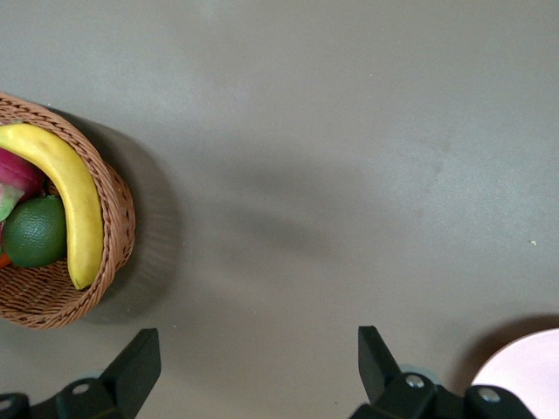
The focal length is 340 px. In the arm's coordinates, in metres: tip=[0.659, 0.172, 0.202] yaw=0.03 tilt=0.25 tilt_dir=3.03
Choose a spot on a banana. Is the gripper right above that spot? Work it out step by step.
Banana: pixel (36, 144)
Where the gripper would land: (316, 251)
Error right in the picture ≈ -0.276 m
Error up in the picture ≈ 0.115 m
Picture right, in the arm's axes = (cos(yaw), sin(yaw)) = (cos(0.03), sin(0.03)) = (1.000, 0.030)
Picture up, in the arm's axes = (-sin(yaw), cos(yaw)) = (-0.030, 1.000)
Move = error right × picture right + error up × picture up = -0.276 × (1.000, 0.030) + 0.115 × (-0.030, 1.000) = (-0.279, 0.107) m
Target = tip + move = (0.659, 0.172) + (-0.279, 0.107) = (0.380, 0.279) m
Distance to move = √((-0.279)² + 0.107²) = 0.299 m
Lined up (within 0.02 m)? 0.299 ≥ 0.02, so no
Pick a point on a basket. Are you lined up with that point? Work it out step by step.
Basket: pixel (39, 297)
Where the gripper would land: (316, 251)
Error right in the picture ≈ -0.328 m
Error up in the picture ≈ -0.060 m
Picture right, in the arm's axes = (cos(yaw), sin(yaw)) = (cos(0.03), sin(0.03)) = (1.000, 0.030)
Picture up, in the arm's axes = (-sin(yaw), cos(yaw)) = (-0.030, 1.000)
Move = error right × picture right + error up × picture up = -0.328 × (1.000, 0.030) + (-0.060) × (-0.030, 1.000) = (-0.326, -0.070) m
Target = tip + move = (0.659, 0.172) + (-0.326, -0.070) = (0.333, 0.102) m
Distance to move = √((-0.326)² + (-0.070)²) = 0.333 m
Lined up (within 0.02 m)? 0.333 ≥ 0.02, so no
